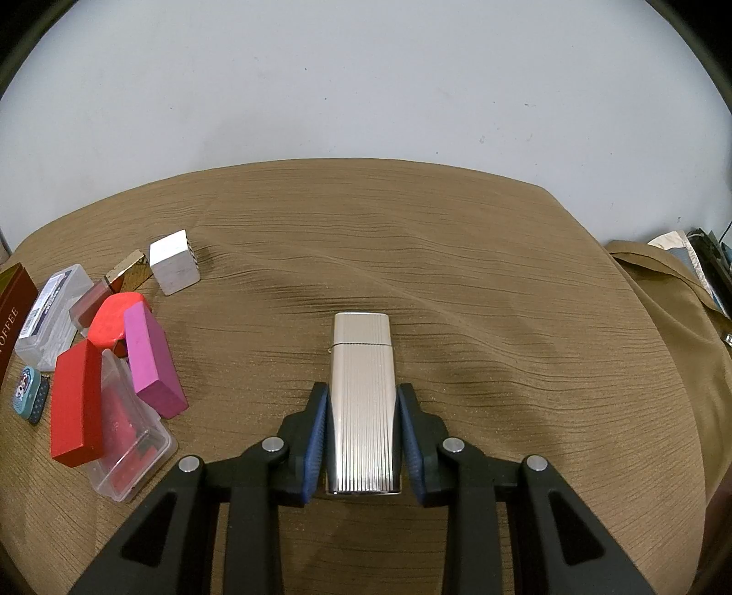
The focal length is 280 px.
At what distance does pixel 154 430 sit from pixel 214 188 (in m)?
0.287

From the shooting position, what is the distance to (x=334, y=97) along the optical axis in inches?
10.74

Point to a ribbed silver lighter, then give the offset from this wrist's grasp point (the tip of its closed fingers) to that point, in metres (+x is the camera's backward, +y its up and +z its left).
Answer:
[362,398], offset (0.021, 0.002, 0.002)

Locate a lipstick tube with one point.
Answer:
[112, 289]

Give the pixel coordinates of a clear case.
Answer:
(133, 449)

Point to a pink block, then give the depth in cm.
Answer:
(151, 362), 10.3 cm

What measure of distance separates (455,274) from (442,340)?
0.191ft

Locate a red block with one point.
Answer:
[76, 410]

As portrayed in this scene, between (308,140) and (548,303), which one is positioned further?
(308,140)

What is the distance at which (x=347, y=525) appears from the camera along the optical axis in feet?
0.295

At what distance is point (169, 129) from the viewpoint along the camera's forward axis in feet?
0.870

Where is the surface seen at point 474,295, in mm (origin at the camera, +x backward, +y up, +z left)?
(-167, 10, -68)

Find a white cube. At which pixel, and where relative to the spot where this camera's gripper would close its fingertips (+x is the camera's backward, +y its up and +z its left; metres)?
(175, 263), offset (-0.031, 0.070, 0.133)

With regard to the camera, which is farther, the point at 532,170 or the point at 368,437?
the point at 532,170

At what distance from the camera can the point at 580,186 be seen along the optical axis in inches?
13.79

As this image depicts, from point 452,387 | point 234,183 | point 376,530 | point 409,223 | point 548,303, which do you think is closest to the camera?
point 376,530

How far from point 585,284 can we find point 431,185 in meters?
0.190

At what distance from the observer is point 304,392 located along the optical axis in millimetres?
130

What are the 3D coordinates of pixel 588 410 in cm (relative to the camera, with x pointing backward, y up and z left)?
(-12.2, -5.9, -13.4)

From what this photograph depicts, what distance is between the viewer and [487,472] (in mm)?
63

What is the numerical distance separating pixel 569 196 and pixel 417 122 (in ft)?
0.995

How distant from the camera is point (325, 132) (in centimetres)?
31.0

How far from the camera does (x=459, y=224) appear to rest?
0.226 metres
